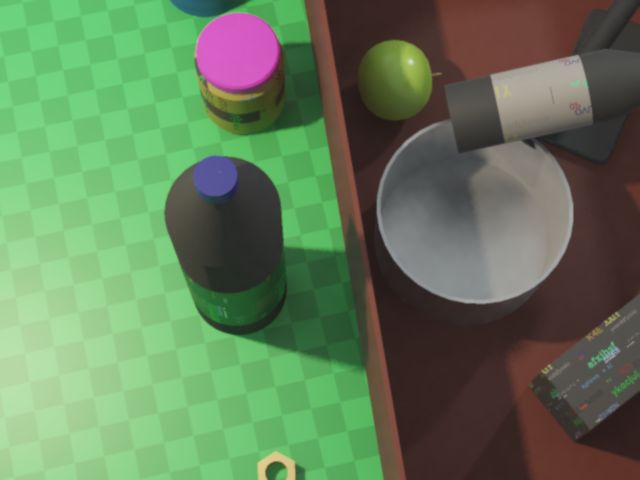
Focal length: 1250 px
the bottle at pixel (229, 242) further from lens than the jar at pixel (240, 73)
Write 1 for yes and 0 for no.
0

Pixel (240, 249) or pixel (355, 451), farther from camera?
Farther: pixel (355, 451)

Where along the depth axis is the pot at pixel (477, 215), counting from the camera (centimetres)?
The camera is 117.1 centimeters from the pot at pixel (477, 215).

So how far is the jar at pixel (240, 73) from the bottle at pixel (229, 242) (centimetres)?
I get 24.9 centimeters.

